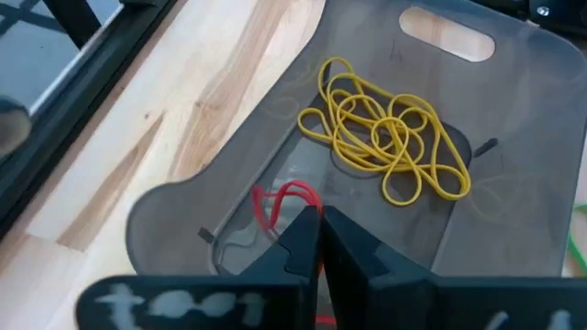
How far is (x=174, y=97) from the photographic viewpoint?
22.1 centimetres

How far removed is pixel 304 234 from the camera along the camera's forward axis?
3.16 inches

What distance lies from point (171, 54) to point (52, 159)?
115mm

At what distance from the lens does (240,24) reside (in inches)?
10.08

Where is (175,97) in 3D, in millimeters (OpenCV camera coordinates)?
(-90, -53, 222)

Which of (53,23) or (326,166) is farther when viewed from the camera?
(53,23)

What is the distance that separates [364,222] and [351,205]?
0.043 ft

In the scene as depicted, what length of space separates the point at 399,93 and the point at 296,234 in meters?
0.178

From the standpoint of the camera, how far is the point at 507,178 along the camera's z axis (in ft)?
0.670

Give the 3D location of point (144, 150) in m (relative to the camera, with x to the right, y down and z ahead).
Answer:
(-0.103, -0.012, 0.202)

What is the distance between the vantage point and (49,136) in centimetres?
19.2

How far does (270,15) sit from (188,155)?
0.150 m

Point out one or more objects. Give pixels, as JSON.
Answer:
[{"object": "red rubber band", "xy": [285, 192]}]

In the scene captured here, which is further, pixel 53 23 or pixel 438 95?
pixel 53 23

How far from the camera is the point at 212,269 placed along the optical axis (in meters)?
0.171

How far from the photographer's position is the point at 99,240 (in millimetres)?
176

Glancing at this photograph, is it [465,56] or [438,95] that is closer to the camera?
[438,95]

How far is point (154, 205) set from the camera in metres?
0.187
